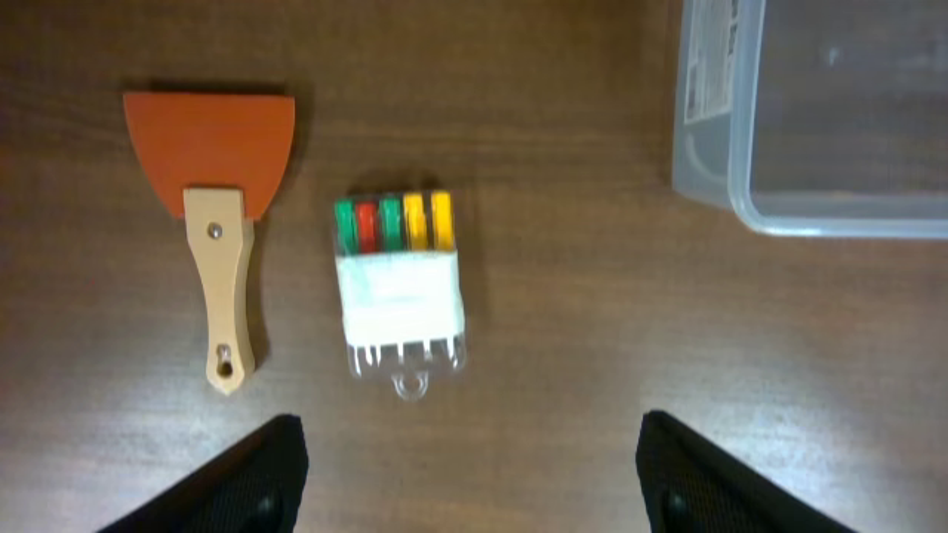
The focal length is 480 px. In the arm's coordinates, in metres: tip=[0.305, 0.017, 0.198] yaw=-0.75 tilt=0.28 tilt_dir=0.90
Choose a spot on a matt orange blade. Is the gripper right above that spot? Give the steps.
Matt orange blade: at (212, 139)
Spot straight below the gripper: (481, 264)
Error right in the image ≈ -0.154 m
Error up in the image ≈ 0.073 m
Image right, in the arm's axes = (cos(yaw), sin(yaw)) = (cos(-0.75), sin(-0.75)) = (0.732, -0.682)
Image up, in the arm's axes = (-sin(yaw), cos(yaw)) = (0.682, 0.732)
Move = error right · image right + error up · image up = -0.154 · (0.732, -0.682) + 0.073 · (0.682, 0.732) = (-0.063, 0.158) m
Target = tip + move = (0.305, 0.017) + (-0.063, 0.158) = (0.242, 0.175) m
Length of the move = √((-0.063)² + 0.158²) = 0.170 m
Lined up (within 0.02 m)? 0.170 ≥ 0.02, so no
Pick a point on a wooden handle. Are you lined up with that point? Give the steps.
Wooden handle: at (218, 227)
Spot straight below the gripper: (481, 264)
Error right in the image ≈ -0.156 m
Error up in the image ≈ 0.023 m
Image right, in the arm's axes = (cos(yaw), sin(yaw)) = (cos(-0.75), sin(-0.75)) = (0.732, -0.682)
Image up, in the arm's axes = (-sin(yaw), cos(yaw)) = (0.682, 0.732)
Move = error right · image right + error up · image up = -0.156 · (0.732, -0.682) + 0.023 · (0.682, 0.732) = (-0.099, 0.123) m
Target = tip + move = (0.305, 0.017) + (-0.099, 0.123) = (0.206, 0.140) m
Length of the move = √((-0.099)² + 0.123²) = 0.158 m
Lined up (within 0.02 m)? 0.158 ≥ 0.02, so no
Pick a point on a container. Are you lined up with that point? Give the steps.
Container: at (810, 102)
Spot straight below the gripper: (481, 264)
Error right in the image ≈ 0.192 m
Error up in the image ≈ 0.099 m
Image right, in the arm's axes = (cos(yaw), sin(yaw)) = (cos(-0.75), sin(-0.75)) = (0.732, -0.682)
Image up, in the arm's axes = (-sin(yaw), cos(yaw)) = (0.682, 0.732)
Move = error right · image right + error up · image up = 0.192 · (0.732, -0.682) + 0.099 · (0.682, 0.732) = (0.208, -0.058) m
Target = tip + move = (0.305, 0.017) + (0.208, -0.058) = (0.513, -0.041) m
Length of the move = √(0.208² + (-0.058)²) = 0.216 m
Lined up (within 0.02 m)? 0.216 ≥ 0.02, so no
